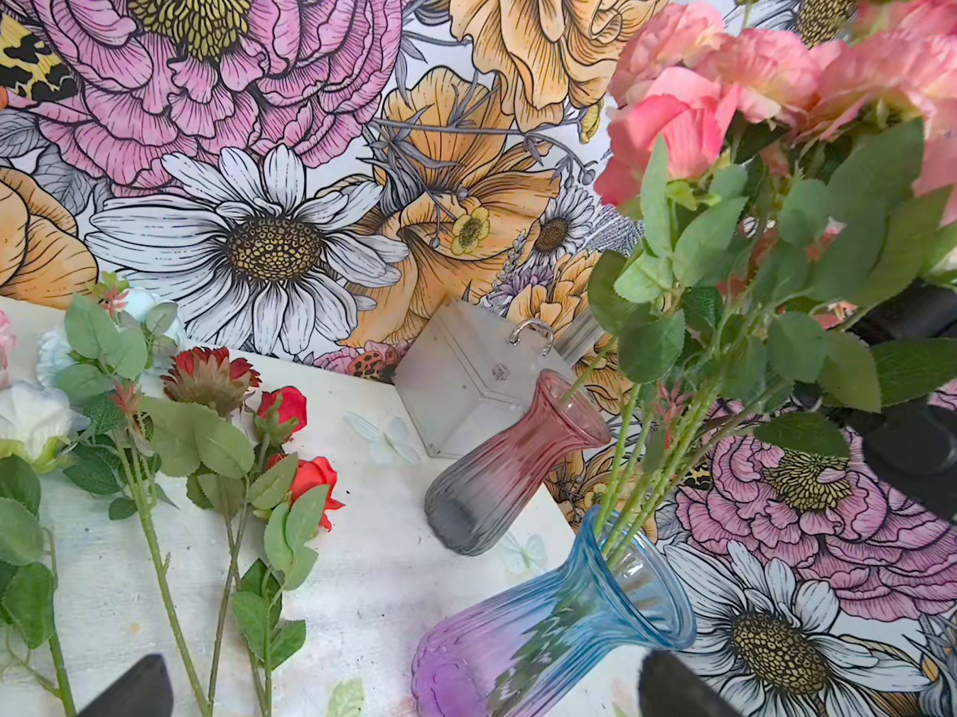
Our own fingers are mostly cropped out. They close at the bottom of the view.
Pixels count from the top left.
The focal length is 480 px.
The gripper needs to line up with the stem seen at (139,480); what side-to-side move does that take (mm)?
Something like 214 mm left.
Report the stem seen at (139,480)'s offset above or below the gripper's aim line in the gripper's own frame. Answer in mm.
You'd move 127 mm down.
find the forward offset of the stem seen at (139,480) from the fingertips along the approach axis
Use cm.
Approx. 25.1 cm.
